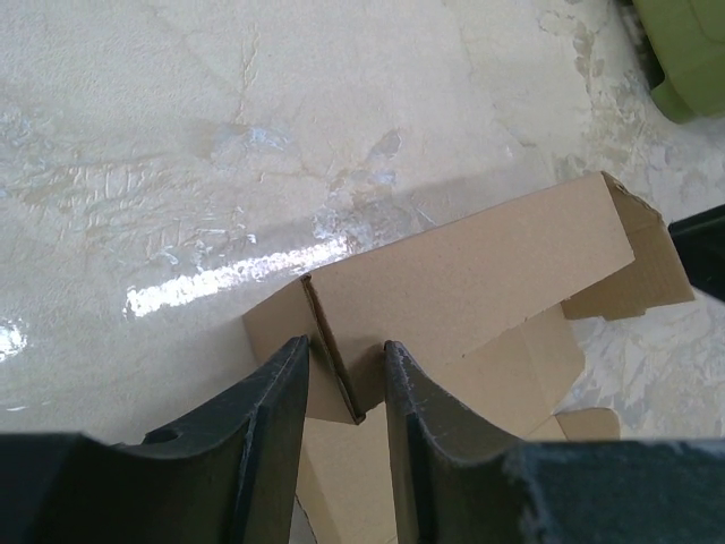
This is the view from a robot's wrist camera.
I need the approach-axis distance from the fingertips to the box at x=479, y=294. Approximately 3.0 cm.
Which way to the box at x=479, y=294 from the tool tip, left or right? Right, I think.
